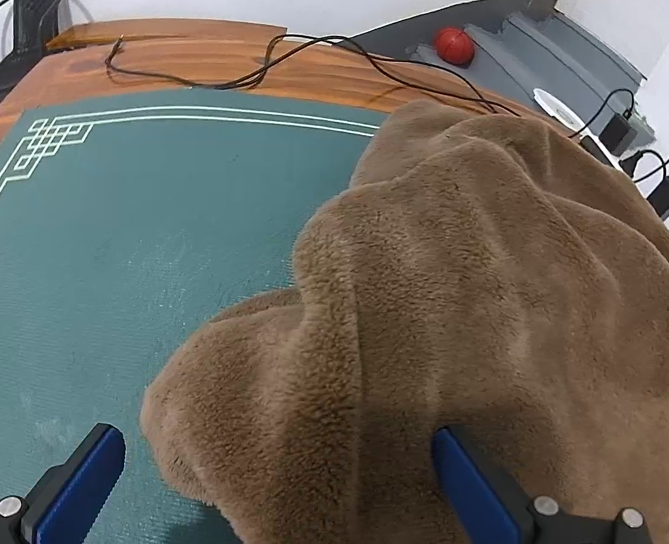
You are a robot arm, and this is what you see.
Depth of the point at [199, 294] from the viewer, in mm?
Roughly 193mm.
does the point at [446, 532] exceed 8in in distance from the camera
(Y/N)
N
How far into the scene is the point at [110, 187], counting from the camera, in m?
The depth is 0.220m.
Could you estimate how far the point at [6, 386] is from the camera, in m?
That's 0.133m.
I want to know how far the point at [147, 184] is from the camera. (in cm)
Looks like 22.8cm.
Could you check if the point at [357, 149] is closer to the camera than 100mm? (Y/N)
N
